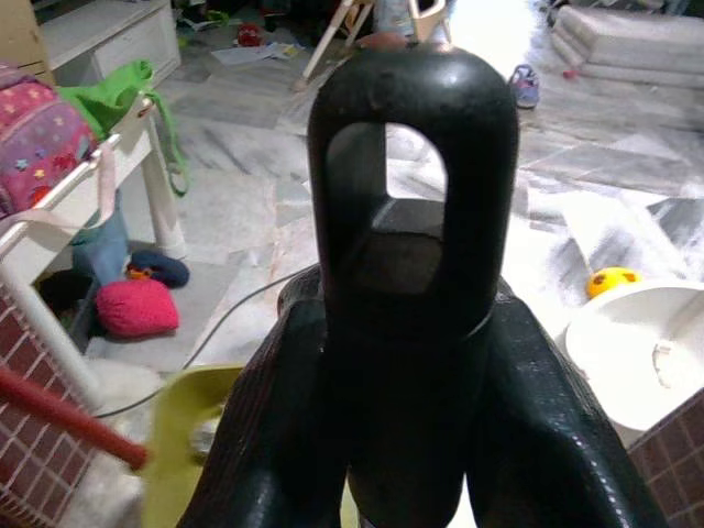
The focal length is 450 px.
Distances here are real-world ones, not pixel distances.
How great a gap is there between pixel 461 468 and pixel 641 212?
1.732 meters

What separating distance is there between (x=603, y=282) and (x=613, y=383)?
1.087ft

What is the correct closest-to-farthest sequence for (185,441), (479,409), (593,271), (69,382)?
(479,409)
(185,441)
(69,382)
(593,271)

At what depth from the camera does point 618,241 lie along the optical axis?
4.518ft

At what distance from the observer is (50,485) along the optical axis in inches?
27.68

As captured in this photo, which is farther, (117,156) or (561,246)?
(561,246)

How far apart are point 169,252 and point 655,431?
3.500 ft

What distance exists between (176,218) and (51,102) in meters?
0.432

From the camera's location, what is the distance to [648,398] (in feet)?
3.049

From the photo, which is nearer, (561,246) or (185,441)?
(185,441)

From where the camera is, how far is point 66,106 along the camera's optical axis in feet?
2.397

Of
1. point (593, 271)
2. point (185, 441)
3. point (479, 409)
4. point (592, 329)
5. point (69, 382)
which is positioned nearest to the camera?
point (479, 409)

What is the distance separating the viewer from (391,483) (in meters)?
0.070

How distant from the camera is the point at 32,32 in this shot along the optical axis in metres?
0.785

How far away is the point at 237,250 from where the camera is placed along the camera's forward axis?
1.218m

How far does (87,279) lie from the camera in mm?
967

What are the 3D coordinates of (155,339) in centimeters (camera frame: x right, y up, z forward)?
(-43.9, -17.5, 99.5)

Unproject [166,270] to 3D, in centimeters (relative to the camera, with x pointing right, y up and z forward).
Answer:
(-45.0, -2.3, 108.1)

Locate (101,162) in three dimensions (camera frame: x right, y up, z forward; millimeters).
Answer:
(-444, 174, 789)

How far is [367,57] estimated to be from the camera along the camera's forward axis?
5.8 cm

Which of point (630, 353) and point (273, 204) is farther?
point (273, 204)

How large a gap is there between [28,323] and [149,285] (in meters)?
0.390

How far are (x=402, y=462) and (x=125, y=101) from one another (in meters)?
0.906
